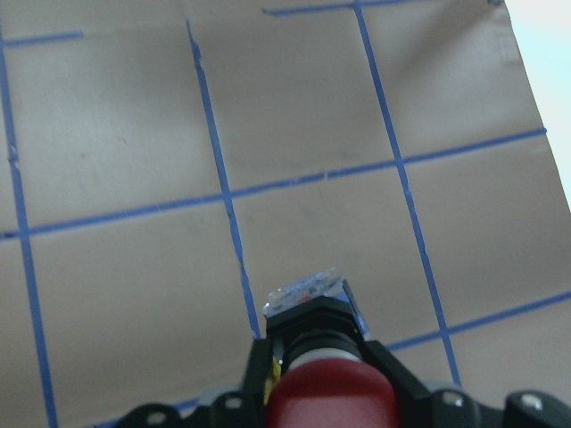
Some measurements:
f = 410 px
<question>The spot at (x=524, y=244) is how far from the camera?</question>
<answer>56.8 cm</answer>
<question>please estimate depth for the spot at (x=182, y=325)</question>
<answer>49.2 cm</answer>
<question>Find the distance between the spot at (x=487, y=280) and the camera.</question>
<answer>55.3 cm</answer>
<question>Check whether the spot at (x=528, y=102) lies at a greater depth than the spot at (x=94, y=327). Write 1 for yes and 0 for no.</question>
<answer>1</answer>
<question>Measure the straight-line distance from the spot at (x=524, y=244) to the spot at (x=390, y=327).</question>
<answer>22.4 cm</answer>
